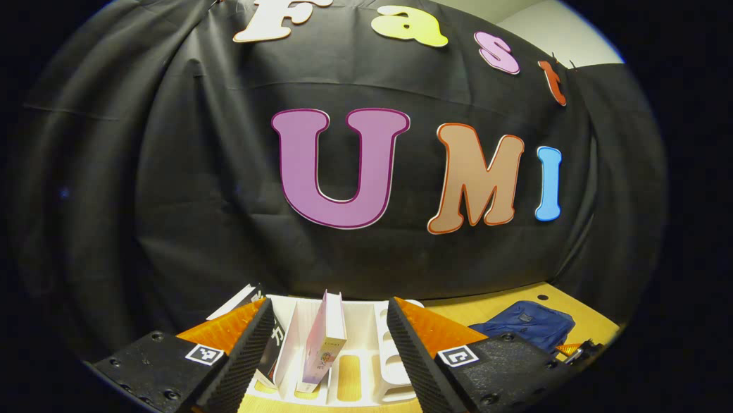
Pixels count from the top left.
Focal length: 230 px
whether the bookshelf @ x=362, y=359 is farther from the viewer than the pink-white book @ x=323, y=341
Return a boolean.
True

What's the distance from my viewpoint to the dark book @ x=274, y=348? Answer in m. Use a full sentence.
The depth of the dark book @ x=274, y=348 is 0.340 meters.

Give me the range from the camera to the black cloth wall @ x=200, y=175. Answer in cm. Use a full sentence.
The depth of the black cloth wall @ x=200, y=175 is 44.4 centimeters.

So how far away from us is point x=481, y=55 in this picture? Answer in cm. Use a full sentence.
The range from the camera to point x=481, y=55 is 47.6 centimeters.

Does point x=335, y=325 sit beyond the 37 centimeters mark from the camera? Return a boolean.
False

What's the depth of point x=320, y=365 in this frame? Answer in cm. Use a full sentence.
Point x=320, y=365 sits 25.8 centimeters from the camera.

